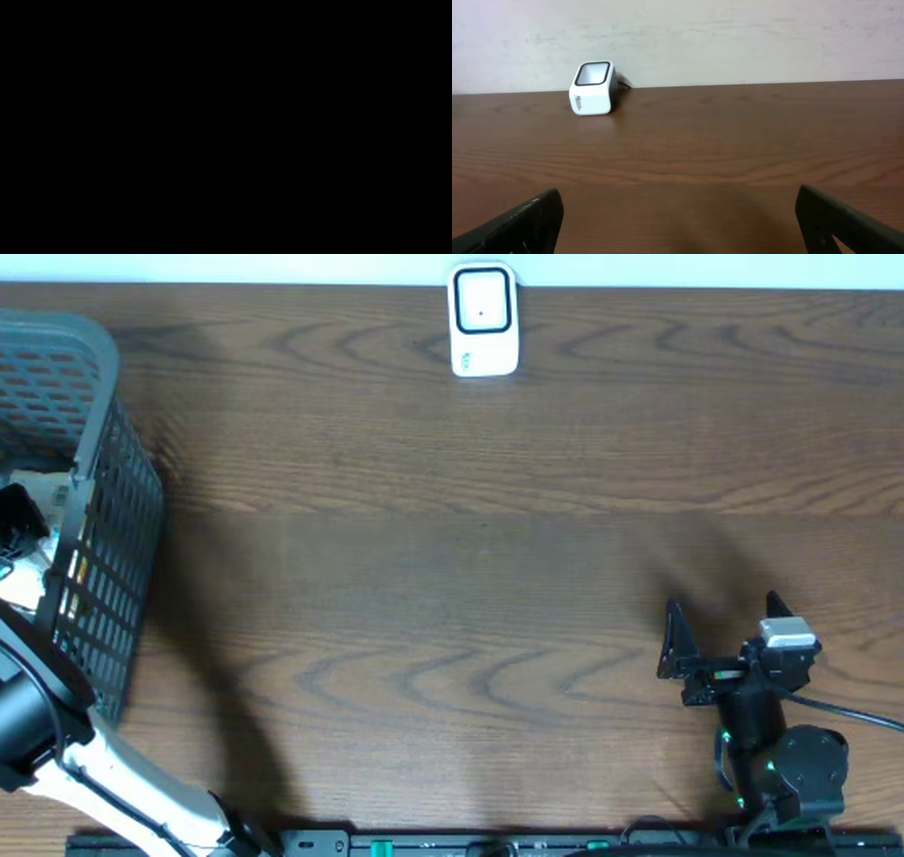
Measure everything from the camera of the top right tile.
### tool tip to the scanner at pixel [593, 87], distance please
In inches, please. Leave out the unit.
16.8

